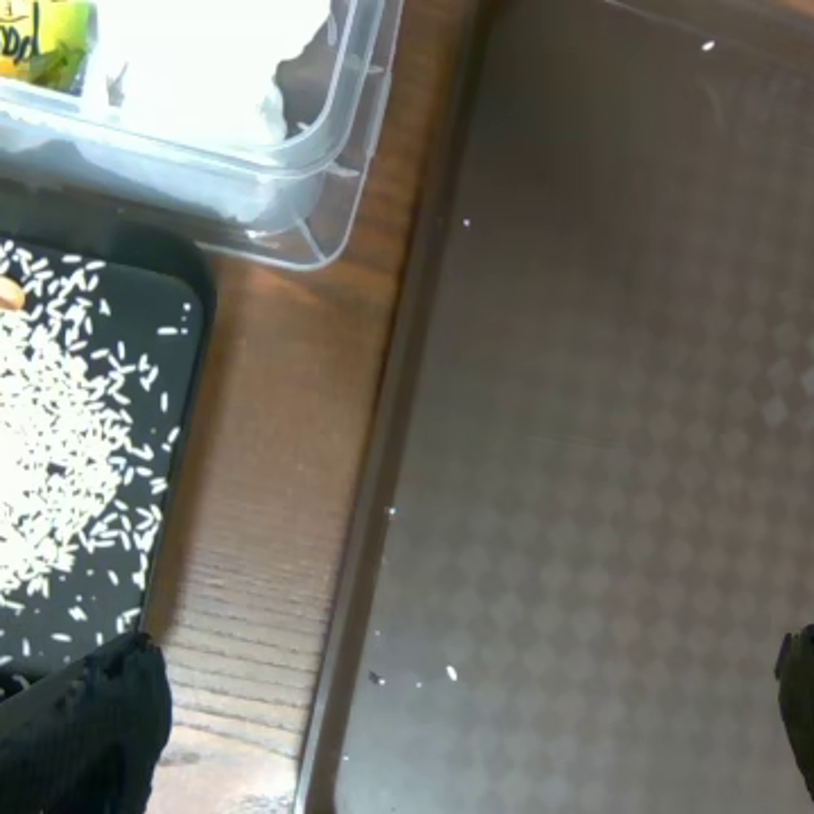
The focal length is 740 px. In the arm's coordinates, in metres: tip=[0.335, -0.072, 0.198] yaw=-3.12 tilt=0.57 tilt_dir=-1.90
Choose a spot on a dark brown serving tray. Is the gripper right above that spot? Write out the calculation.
Dark brown serving tray: pixel (607, 521)
Where the gripper would land: (353, 530)
Error right in the picture ≈ 0.107 m
Error up in the picture ≈ 0.004 m
Picture right, in the arm's axes = (cos(yaw), sin(yaw)) = (cos(-3.12), sin(-3.12)) = (-1.000, -0.022)
Picture up, in the arm's axes = (-sin(yaw), cos(yaw)) = (0.022, -1.000)
Move = error right × picture right + error up × picture up = 0.107 × (-1.000, -0.022) + 0.004 × (0.022, -1.000) = (-0.107, -0.006) m
Goal = tip + move = (0.335, -0.072) + (-0.107, -0.006) = (0.228, -0.078) m
Length of the move = √((-0.107)² + (-0.006)²) = 0.107 m
Lined up (within 0.02 m)? 0.107 ≥ 0.02, so no
